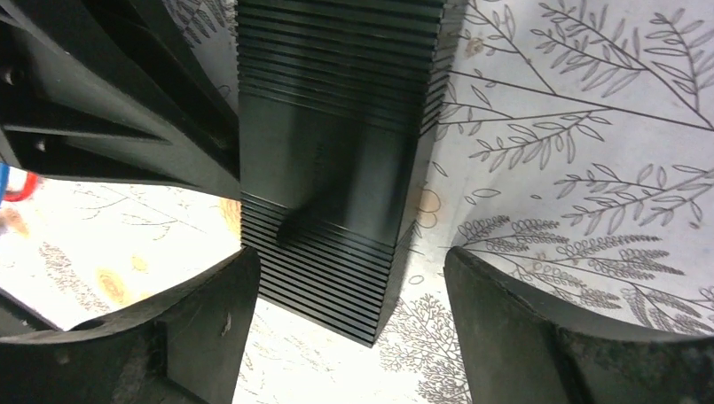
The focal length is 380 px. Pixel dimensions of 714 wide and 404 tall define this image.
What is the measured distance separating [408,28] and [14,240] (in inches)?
15.23

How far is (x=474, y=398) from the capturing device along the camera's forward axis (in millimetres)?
115

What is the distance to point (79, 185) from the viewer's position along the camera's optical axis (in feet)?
0.806

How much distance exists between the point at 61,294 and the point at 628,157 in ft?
1.352

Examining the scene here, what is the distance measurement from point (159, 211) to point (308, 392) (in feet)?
0.463

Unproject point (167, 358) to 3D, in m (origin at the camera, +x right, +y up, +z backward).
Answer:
(-0.038, -0.032, -0.076)

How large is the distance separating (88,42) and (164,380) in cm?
9.4

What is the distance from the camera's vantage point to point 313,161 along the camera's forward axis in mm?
129

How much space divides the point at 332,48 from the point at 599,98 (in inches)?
3.10

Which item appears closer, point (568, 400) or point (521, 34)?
point (568, 400)

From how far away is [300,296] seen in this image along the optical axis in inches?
6.20

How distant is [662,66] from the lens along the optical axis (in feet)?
0.337

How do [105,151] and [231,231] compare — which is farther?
[231,231]

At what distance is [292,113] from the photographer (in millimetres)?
125

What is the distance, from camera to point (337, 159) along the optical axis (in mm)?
125

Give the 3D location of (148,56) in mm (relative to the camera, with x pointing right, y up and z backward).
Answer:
(-74, 52, -135)

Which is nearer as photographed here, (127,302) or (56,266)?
(127,302)

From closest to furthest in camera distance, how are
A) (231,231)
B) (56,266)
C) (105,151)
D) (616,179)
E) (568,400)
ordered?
(568,400), (616,179), (105,151), (231,231), (56,266)

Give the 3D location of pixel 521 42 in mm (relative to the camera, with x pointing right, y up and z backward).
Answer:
(49, 47, -114)

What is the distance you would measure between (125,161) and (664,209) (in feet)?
0.613

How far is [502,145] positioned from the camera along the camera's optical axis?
0.128 m

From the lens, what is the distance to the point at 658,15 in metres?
0.099

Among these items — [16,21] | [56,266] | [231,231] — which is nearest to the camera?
[16,21]
